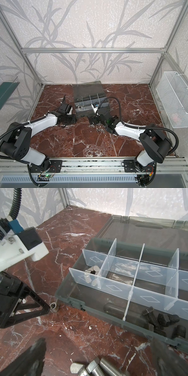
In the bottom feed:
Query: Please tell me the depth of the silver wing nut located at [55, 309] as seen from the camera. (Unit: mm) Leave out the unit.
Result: 247
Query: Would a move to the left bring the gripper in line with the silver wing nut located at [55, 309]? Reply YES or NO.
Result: YES
